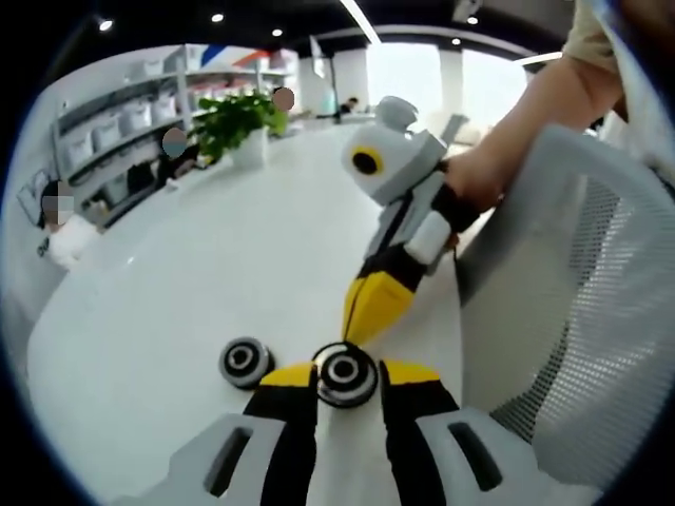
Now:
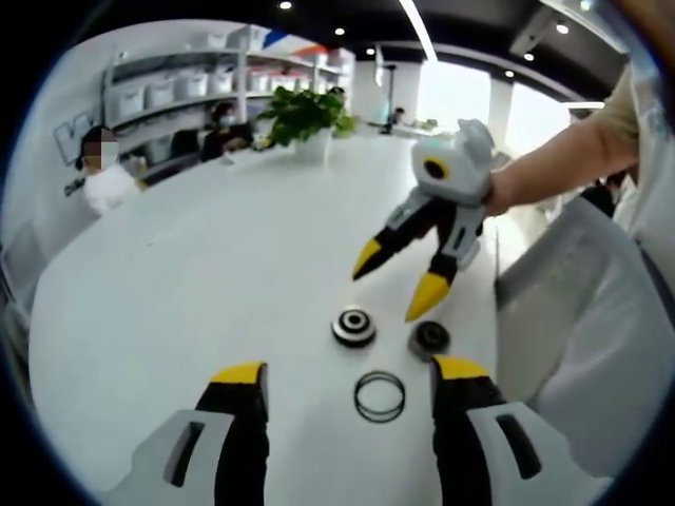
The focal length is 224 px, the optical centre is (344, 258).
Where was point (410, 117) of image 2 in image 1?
[363, 103]
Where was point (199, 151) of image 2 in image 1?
[155, 182]
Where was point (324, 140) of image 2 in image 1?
[259, 143]
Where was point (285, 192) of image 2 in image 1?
[214, 208]
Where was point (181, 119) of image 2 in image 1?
[134, 154]
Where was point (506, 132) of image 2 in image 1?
[462, 101]
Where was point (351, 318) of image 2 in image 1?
[241, 355]
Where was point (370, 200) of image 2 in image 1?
[300, 195]
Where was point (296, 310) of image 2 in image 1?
[199, 346]
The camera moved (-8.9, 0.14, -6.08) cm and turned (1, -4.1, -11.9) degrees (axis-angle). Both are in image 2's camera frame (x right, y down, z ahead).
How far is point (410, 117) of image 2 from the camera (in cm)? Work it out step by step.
Same point in image 1: (363, 103)
Lens distortion: too large to triangulate
Depth ≈ 432.6 cm
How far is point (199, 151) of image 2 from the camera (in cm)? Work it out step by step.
Same point in image 1: (155, 182)
Lens distortion: too large to triangulate
Depth ≈ 161.0 cm
